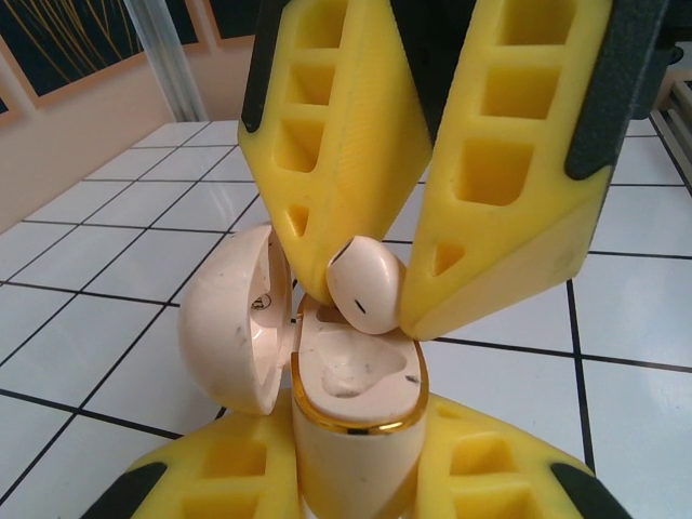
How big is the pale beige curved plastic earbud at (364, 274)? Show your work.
True size ≈ 1.6 cm
Endpoints: (357, 328), (370, 238)
Size in the image = √((370 - 357)² + (328 - 238)²) = 91 px
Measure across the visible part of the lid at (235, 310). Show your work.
True size ≈ 3.1 cm
Endpoints: (235, 235), (235, 410)
Size in the image = 410 - 235 = 175 px
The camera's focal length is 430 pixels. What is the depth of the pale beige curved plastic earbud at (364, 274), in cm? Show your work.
Distance = focal length · true size / size in the image = 430 · 1.6 / 91 = 7.6 cm
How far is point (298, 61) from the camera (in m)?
0.083
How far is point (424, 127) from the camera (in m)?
0.113
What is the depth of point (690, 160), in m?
0.410
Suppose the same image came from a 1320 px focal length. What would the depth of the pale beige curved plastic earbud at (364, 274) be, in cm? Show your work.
Distance = focal length · true size / size in the image = 1320 · 1.6 / 91 = 23.2 cm
